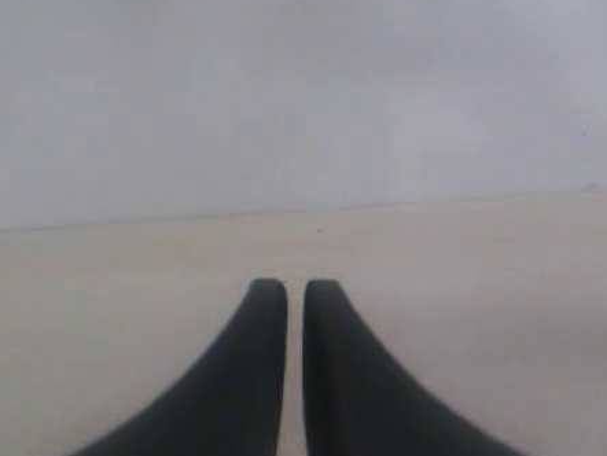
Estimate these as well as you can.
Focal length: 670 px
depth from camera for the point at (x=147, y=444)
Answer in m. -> 0.066
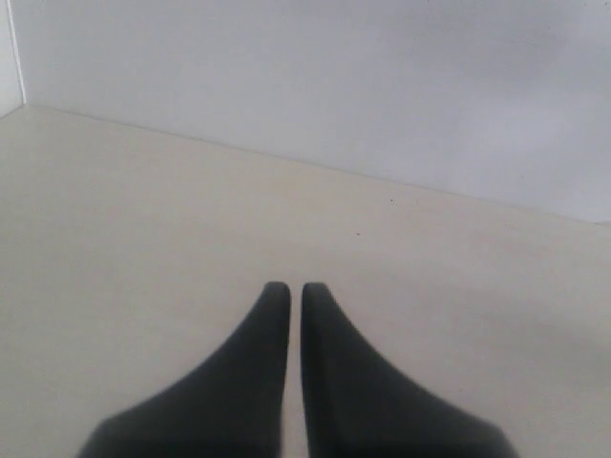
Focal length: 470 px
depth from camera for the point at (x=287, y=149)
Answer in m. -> 0.661
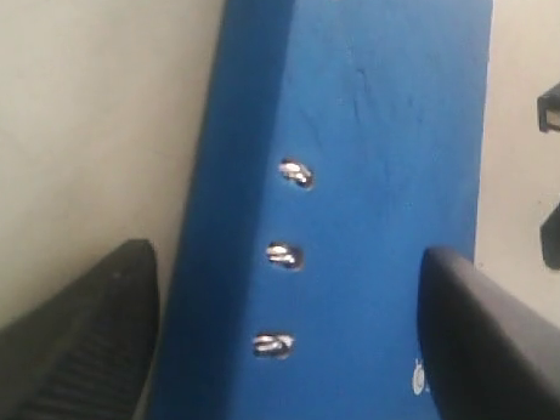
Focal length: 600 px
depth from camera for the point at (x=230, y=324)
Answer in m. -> 0.120
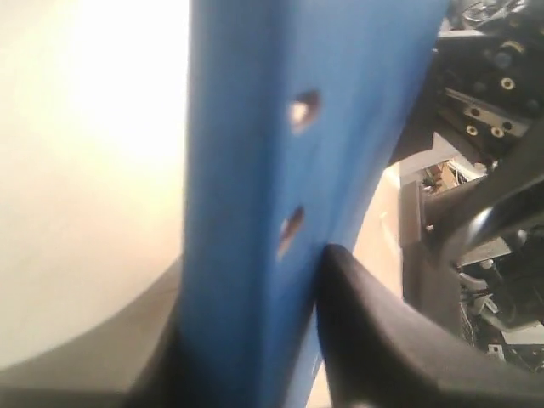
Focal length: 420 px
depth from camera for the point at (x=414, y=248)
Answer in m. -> 0.502
